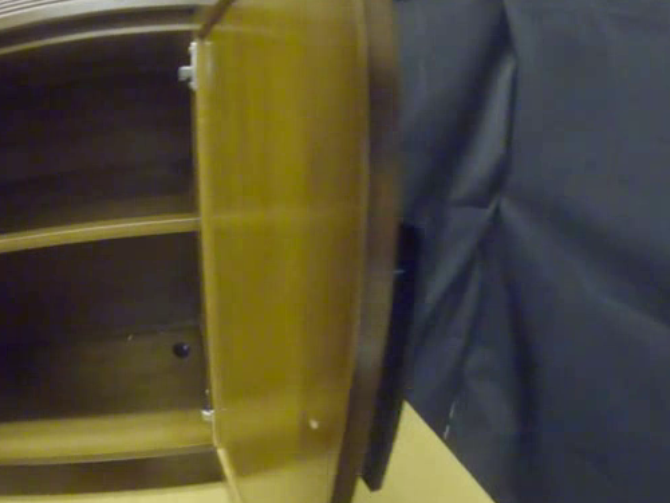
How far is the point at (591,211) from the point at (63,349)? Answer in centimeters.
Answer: It comes to 106.2 centimeters.
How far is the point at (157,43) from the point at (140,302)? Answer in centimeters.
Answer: It comes to 48.2 centimeters.
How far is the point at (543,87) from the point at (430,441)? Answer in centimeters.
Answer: It comes to 92.2 centimeters.
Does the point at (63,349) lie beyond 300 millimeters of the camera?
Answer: yes
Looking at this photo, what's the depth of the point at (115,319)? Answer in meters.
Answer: Roughly 0.648 meters.
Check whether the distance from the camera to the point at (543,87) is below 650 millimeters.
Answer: no
